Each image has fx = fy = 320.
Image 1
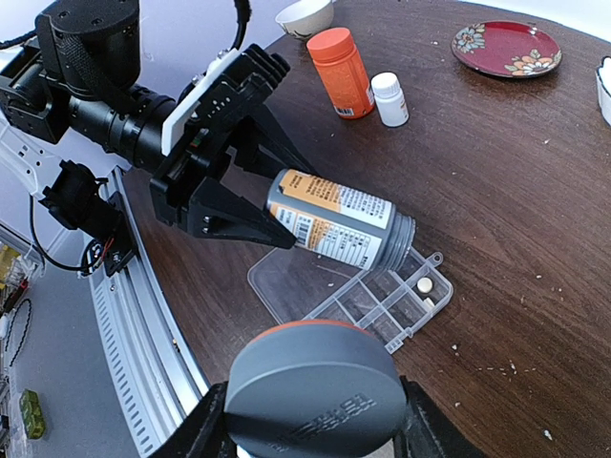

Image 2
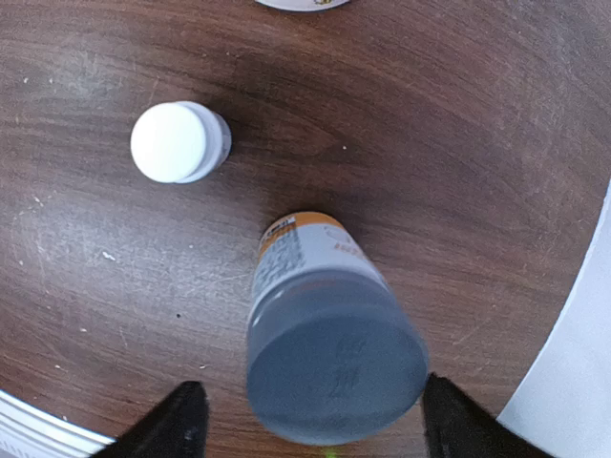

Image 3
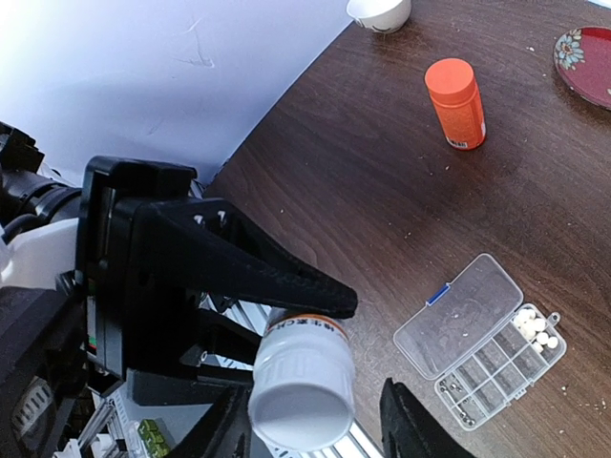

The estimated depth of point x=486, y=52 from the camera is 15.0 inches.
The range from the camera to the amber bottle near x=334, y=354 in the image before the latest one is 2.8 inches.
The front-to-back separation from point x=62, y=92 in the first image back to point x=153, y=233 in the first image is 10.1 inches.
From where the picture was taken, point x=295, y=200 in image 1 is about 8.5 inches away.
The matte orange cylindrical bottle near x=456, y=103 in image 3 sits 11.2 inches from the camera.
